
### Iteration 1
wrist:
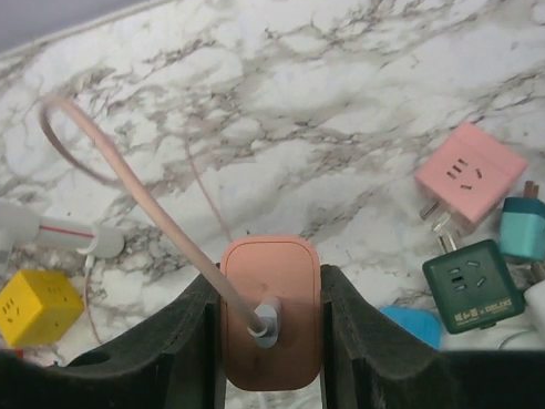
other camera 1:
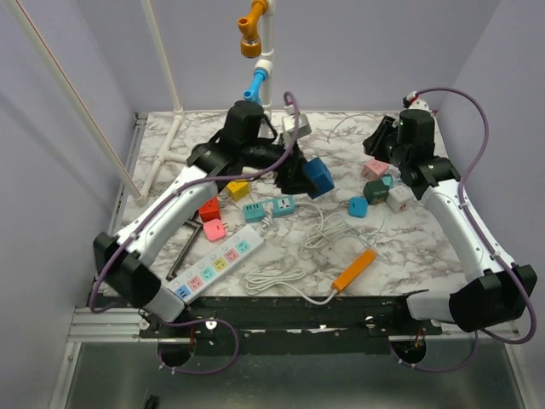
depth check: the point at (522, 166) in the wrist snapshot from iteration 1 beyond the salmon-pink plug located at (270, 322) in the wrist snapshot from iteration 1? yes

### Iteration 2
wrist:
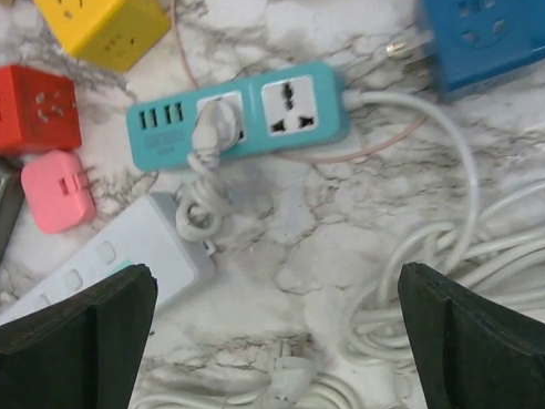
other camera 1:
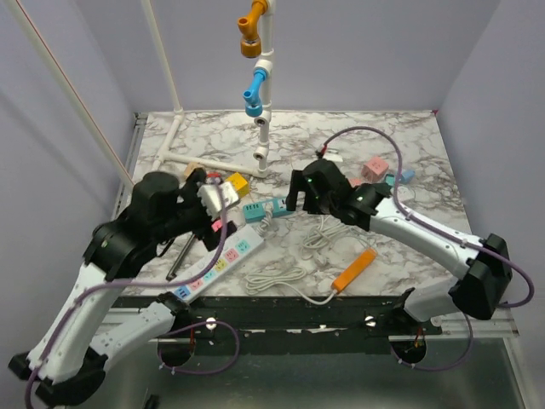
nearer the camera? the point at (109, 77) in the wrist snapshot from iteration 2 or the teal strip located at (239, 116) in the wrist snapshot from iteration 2 The closer one is the teal strip located at (239, 116) in the wrist snapshot from iteration 2.
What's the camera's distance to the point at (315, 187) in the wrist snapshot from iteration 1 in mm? Looks like 428 mm.
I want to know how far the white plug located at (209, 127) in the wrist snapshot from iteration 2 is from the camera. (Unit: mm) Maybe 277 mm.
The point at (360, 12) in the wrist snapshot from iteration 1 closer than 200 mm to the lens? no
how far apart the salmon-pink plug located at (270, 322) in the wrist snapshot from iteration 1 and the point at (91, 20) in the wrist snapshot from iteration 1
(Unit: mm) Just about 607 mm.
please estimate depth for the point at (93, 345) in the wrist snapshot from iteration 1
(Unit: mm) Maybe 488 mm.
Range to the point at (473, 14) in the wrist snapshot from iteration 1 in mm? That's 404 mm.
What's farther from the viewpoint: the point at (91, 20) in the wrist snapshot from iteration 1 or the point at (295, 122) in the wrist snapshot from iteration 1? Probably the point at (91, 20) in the wrist snapshot from iteration 1.
